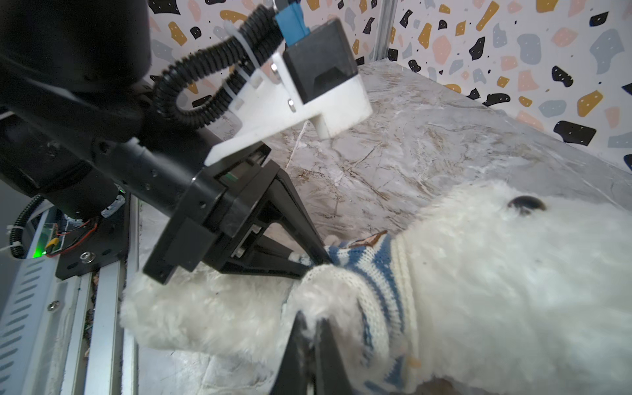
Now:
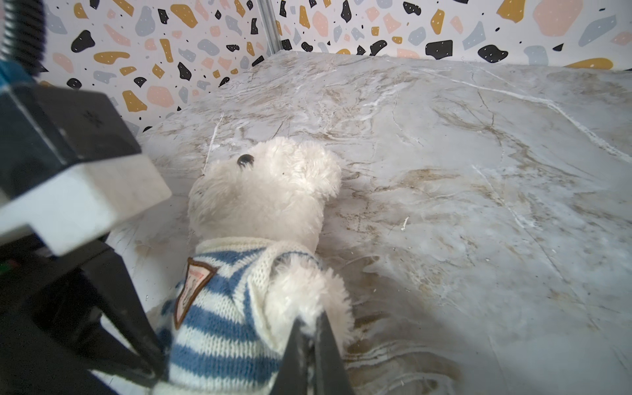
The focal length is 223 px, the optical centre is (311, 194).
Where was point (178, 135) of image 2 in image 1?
hidden
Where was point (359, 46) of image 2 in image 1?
[475, 90]
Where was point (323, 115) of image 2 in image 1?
[420, 158]
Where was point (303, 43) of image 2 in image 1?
[412, 61]
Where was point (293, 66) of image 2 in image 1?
[395, 84]
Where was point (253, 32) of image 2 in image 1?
[365, 30]
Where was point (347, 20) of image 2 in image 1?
[474, 57]
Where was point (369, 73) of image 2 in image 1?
[481, 129]
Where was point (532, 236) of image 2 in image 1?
out of view
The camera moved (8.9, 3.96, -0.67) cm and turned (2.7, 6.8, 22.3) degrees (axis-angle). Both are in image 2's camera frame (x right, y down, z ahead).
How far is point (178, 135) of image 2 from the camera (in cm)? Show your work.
In image 1: hidden, so can't triangulate
Estimated depth ≈ 48.9 cm
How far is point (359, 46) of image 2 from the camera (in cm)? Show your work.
In image 1: (475, 90)
Lens distortion: small, but non-square pixels can throw off triangulation
Estimated depth ≈ 60.3 cm
